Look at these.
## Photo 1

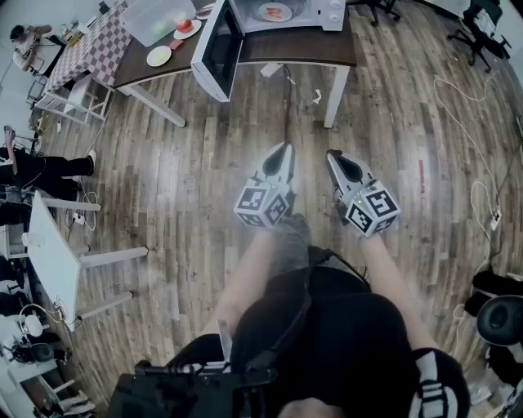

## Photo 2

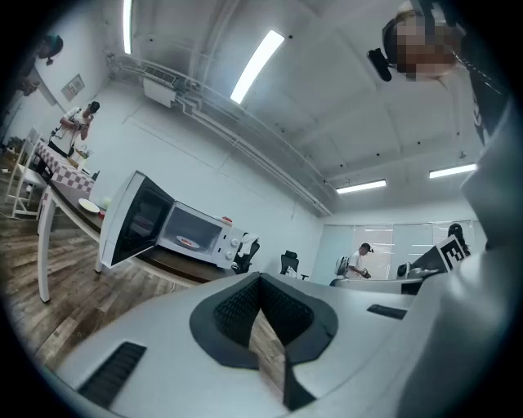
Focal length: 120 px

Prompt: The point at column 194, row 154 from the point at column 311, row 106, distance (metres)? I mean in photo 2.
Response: Approx. 2.70 m

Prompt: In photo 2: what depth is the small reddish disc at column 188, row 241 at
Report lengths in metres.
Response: Approx. 0.64 m

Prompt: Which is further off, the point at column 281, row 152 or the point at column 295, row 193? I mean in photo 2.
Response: The point at column 295, row 193

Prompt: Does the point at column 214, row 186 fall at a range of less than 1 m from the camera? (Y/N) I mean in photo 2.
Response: N

